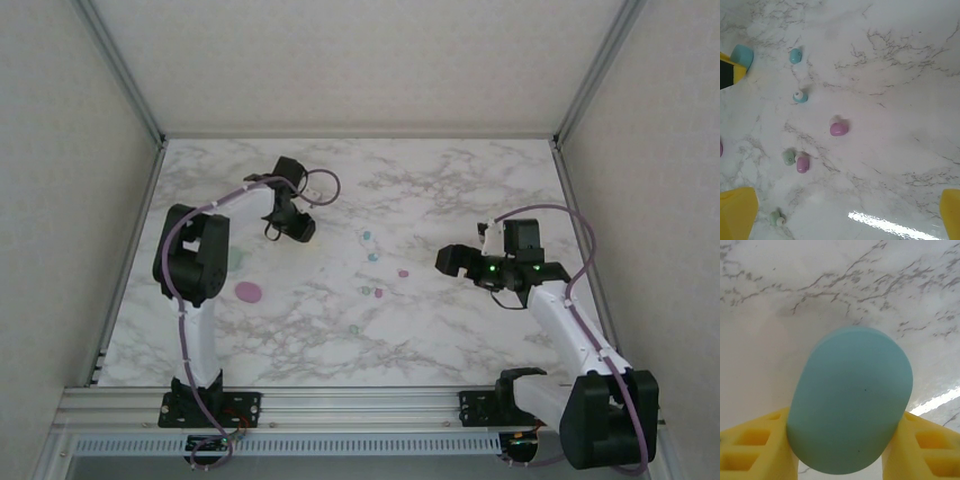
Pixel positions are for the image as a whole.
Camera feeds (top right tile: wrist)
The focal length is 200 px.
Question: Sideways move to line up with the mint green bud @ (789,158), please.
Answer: 0.085 m to the left

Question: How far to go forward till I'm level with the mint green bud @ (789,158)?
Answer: approximately 0.157 m

